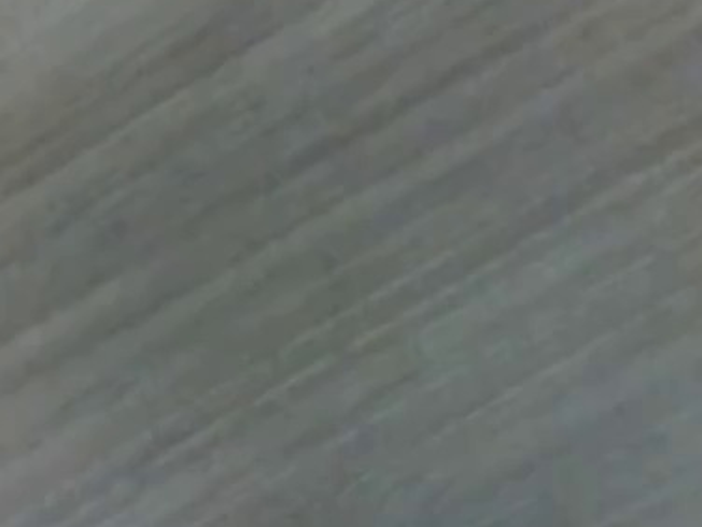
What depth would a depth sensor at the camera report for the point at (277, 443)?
16.3cm.

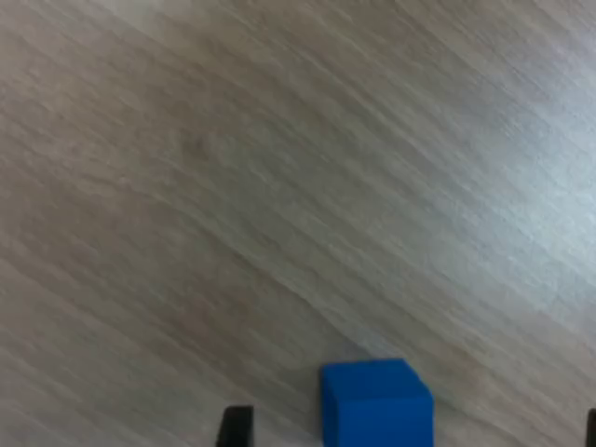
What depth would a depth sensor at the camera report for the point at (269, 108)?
15.8cm.

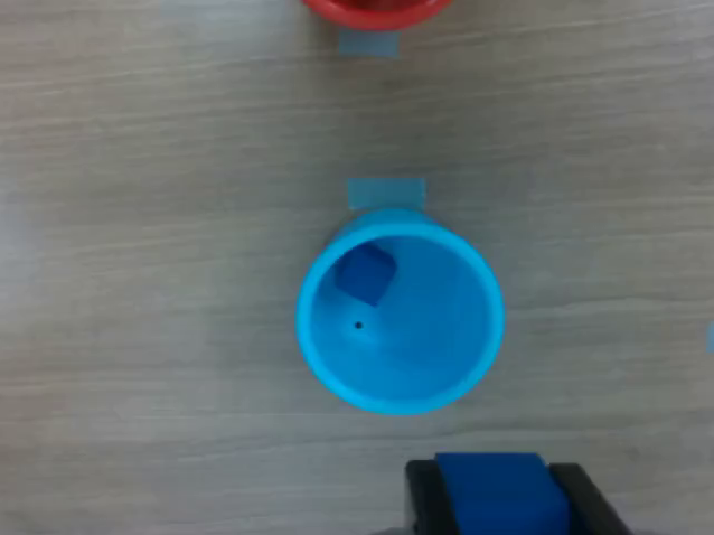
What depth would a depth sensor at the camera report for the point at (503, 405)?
42.3cm.

